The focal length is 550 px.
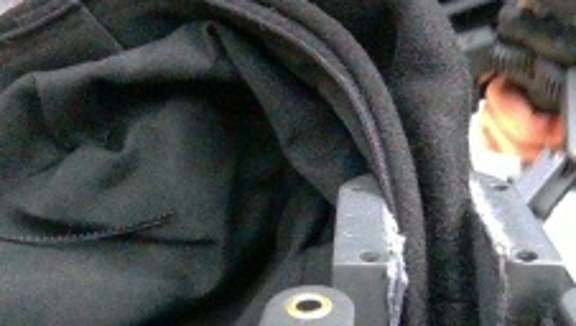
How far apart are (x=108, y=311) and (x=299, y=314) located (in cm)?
6.5

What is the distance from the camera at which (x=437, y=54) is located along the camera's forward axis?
101mm

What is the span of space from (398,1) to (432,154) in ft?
0.097

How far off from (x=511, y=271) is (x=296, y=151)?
0.061m

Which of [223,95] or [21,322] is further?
[223,95]

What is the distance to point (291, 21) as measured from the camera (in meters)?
0.110

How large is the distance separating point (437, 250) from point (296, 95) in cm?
5.0

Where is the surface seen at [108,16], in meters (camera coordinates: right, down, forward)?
(-0.042, -0.034, 0.139)

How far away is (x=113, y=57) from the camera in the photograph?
13.2cm

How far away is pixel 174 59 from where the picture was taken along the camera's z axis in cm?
12.8

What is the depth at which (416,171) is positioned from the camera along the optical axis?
9.7cm

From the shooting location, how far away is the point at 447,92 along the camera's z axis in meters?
0.100

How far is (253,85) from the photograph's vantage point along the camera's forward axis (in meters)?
0.123

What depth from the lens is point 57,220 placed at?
0.437 ft

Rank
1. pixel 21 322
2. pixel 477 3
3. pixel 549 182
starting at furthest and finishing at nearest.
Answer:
pixel 477 3 > pixel 549 182 > pixel 21 322

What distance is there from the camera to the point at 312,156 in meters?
0.123

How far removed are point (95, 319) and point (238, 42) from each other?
0.066m

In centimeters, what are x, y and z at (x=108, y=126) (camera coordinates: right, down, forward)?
(-4.3, -0.9, 14.4)

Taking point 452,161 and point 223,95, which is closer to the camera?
point 452,161

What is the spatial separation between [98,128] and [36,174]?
0.018 meters

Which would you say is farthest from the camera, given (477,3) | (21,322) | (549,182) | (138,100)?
(477,3)

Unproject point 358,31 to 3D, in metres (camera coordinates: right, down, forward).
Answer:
(0.015, -0.027, 0.114)
